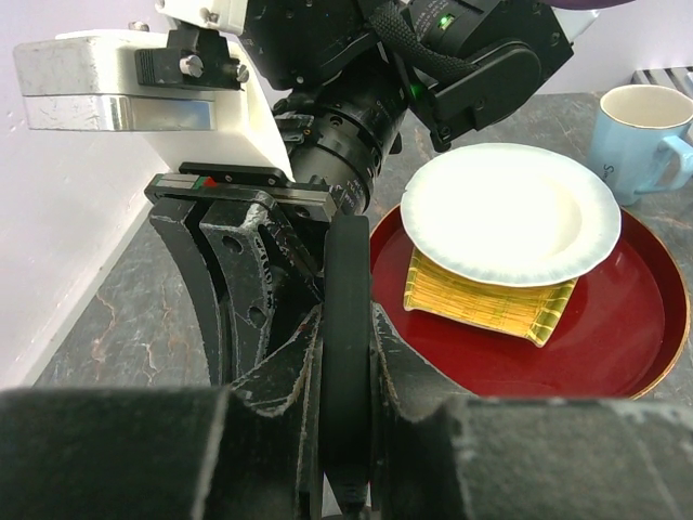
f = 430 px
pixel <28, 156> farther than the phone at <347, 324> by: 36 cm
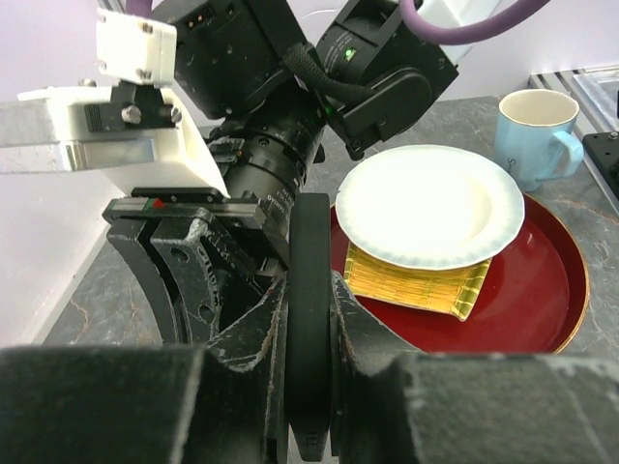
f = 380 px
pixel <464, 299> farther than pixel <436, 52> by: 16 cm
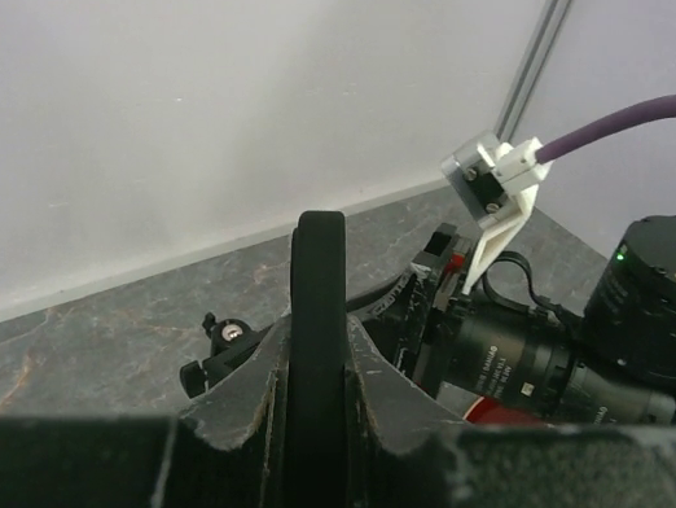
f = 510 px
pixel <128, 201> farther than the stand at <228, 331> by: 23 cm
